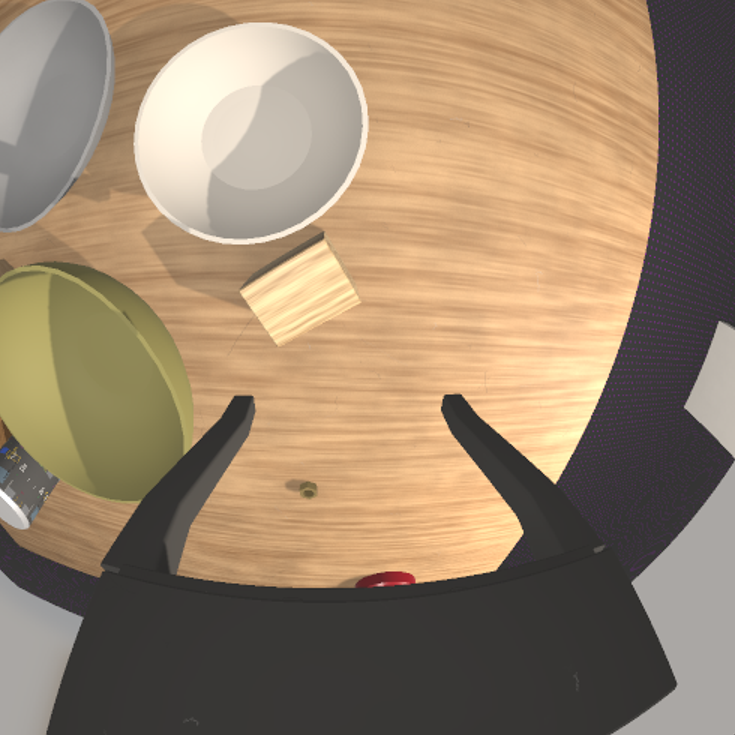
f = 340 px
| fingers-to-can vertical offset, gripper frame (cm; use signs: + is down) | 11.6 |
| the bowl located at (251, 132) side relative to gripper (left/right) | left |
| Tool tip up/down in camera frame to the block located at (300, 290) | up |
